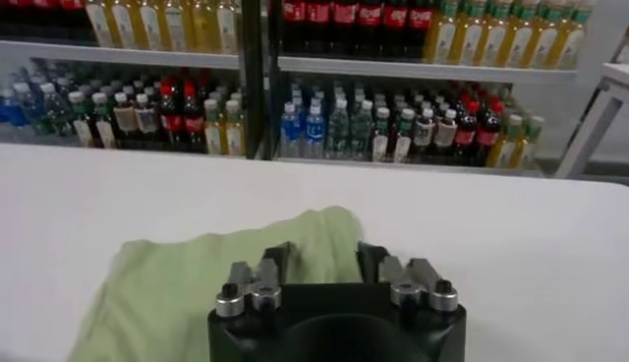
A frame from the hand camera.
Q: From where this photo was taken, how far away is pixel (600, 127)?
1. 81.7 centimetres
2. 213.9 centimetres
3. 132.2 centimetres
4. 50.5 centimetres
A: 1. 81.7 centimetres
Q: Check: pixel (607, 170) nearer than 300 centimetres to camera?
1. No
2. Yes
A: 2. Yes
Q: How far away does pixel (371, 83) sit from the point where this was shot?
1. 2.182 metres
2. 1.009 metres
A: 2. 1.009 metres
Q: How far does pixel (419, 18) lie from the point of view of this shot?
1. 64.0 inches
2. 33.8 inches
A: 2. 33.8 inches
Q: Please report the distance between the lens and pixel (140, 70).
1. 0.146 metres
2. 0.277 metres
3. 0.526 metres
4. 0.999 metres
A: 4. 0.999 metres
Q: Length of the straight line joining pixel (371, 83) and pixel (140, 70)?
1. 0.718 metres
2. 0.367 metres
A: 1. 0.718 metres
